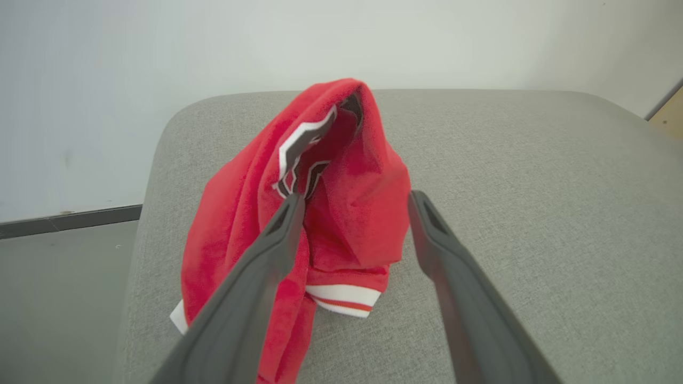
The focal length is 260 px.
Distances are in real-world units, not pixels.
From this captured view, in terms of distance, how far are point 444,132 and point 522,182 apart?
116mm

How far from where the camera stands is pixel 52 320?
406 millimetres

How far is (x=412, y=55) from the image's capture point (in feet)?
1.60

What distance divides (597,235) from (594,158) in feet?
0.59

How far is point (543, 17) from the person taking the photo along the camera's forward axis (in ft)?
1.54

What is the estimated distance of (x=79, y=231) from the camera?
50.7 centimetres

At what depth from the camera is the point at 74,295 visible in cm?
43.7

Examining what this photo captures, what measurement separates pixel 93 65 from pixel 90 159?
0.22m

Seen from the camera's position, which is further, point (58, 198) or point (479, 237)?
point (58, 198)

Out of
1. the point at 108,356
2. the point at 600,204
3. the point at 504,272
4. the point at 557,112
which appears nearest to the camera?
the point at 504,272

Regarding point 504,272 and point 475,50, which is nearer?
point 504,272

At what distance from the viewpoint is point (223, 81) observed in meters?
0.45

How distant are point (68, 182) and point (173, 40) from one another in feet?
1.40

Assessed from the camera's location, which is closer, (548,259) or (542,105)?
(548,259)

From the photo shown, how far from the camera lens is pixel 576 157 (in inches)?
15.26

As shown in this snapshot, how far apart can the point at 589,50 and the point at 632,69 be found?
202mm

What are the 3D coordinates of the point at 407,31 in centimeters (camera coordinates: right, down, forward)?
(11.5, -27.1, 45.3)

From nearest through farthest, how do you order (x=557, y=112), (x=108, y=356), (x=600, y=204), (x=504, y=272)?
1. (x=504, y=272)
2. (x=600, y=204)
3. (x=108, y=356)
4. (x=557, y=112)

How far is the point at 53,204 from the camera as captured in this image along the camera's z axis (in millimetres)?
541

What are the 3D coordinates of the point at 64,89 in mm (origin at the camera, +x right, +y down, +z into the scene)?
(-445, -160, 404)

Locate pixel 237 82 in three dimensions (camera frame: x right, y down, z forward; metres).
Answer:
(-0.181, -0.186, 0.460)

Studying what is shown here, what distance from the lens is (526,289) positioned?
0.759ft

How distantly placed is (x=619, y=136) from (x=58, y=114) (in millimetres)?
996
